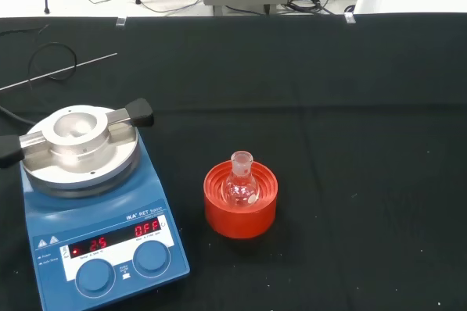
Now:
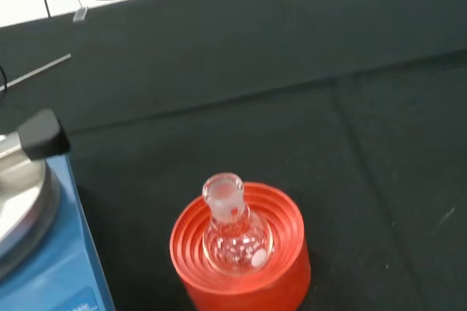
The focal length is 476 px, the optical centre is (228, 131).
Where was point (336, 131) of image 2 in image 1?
[299, 141]
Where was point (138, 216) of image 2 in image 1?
[174, 171]
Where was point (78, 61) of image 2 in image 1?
[121, 59]
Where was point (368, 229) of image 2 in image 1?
[309, 197]
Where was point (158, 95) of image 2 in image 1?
[184, 96]
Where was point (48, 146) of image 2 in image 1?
[145, 120]
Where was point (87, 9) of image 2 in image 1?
[126, 18]
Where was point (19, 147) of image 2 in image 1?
[129, 117]
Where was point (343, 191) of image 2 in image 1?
[298, 175]
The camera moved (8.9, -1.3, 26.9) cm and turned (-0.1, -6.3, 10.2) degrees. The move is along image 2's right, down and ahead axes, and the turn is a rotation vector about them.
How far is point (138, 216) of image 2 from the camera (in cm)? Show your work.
Match in image 1: (174, 171)
Lens distortion: small
Without the rotation = (174, 171) rotated by (0.1, 6.3, -10.2) degrees = (234, 174)
Parallax in x = 234 - 138 = 96 px
Pixels from centre = 234 - 228 = 6 px
Depth = (focal length × move right - pixels from centre × move ahead) / parallax = (476 × 8.9 - 6 × 26.9) / 96 = (4236.4 - 161.4) / 96 = 4075 / 96 = 42.4 cm
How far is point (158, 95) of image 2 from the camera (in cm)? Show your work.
Match in image 1: (184, 96)
Lens distortion: small
Without the rotation = (184, 96) rotated by (0.1, 6.3, -10.2) degrees = (231, 99)
Parallax in x = 231 - 158 = 73 px
Pixels from centre = 231 - 228 = 3 px
Depth = (focal length × move right - pixels from centre × move ahead) / parallax = (476 × 8.9 - 3 × 26.9) / 73 = (4236.4 - 80.7) / 73 = 4155.7 / 73 = 56.9 cm
